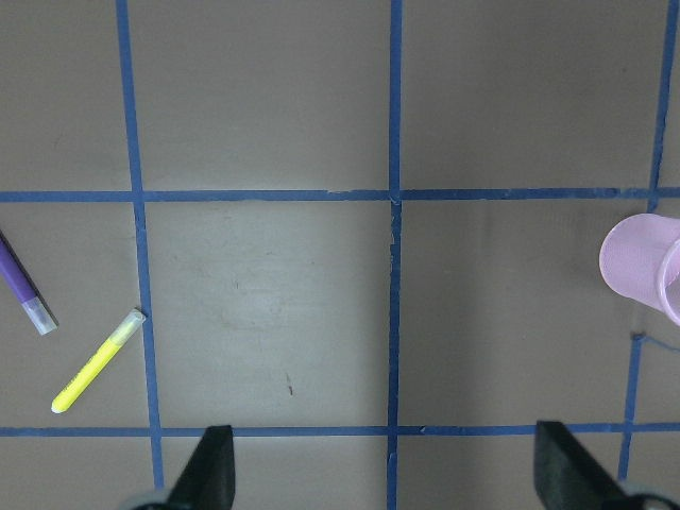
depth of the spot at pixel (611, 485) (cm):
11.1
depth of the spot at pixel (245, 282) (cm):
47.6
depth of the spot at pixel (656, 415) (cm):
50.2
